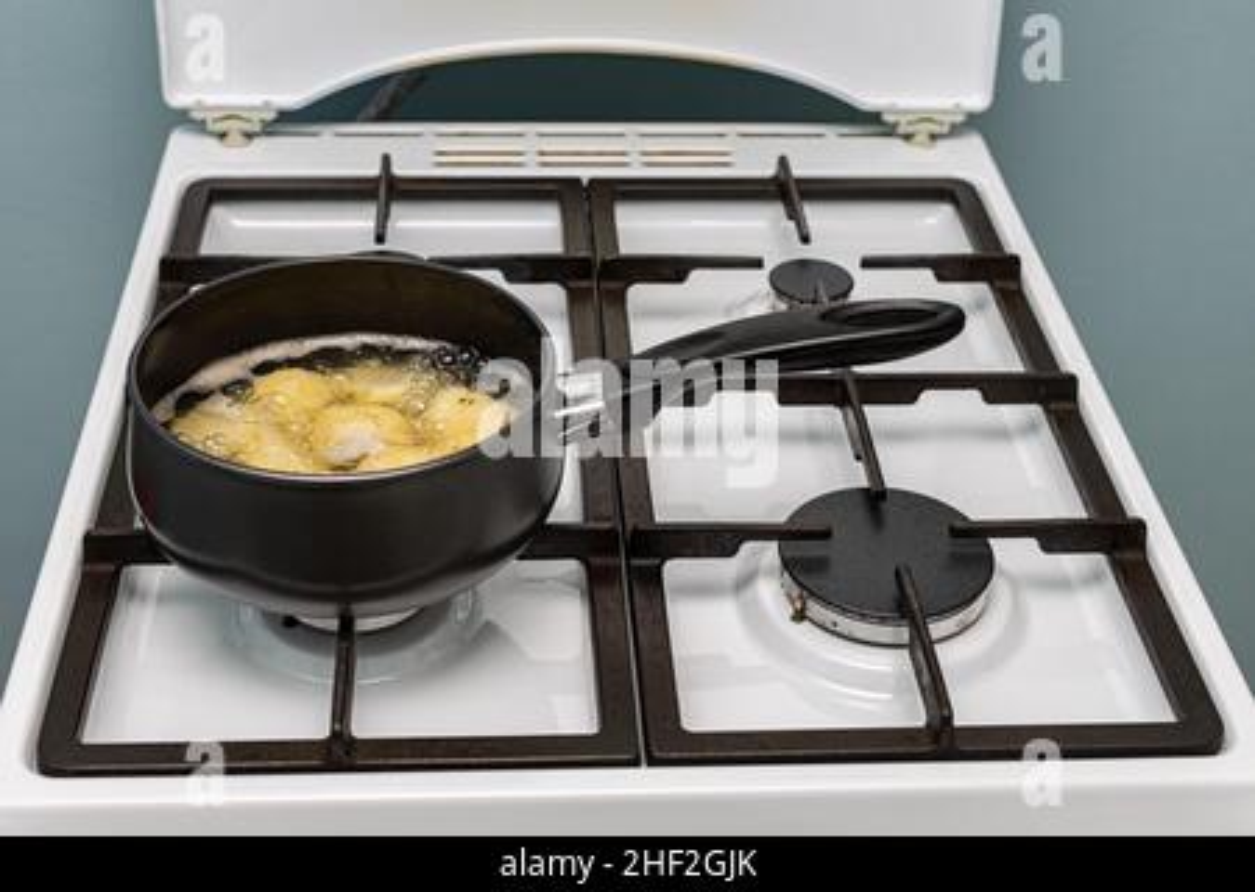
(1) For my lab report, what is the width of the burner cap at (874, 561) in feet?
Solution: 0.3 feet.
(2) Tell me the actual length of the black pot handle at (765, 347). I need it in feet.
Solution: 0.6 feet.
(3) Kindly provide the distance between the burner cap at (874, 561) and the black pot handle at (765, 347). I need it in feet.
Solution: 0.4 feet.
